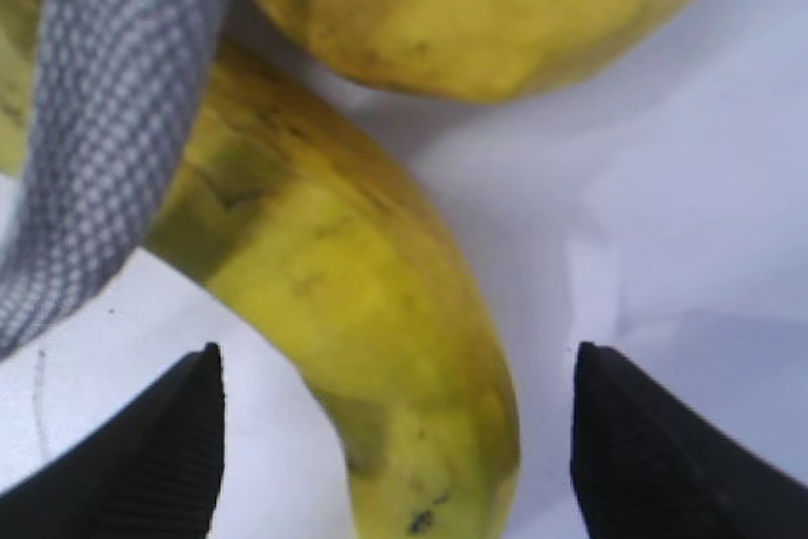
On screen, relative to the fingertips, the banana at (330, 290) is higher.
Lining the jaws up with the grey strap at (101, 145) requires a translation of 3.1 cm left and 5.2 cm up.
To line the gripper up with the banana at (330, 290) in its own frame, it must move 2.7 cm up.
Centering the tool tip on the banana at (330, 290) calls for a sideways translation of 0.9 cm left.
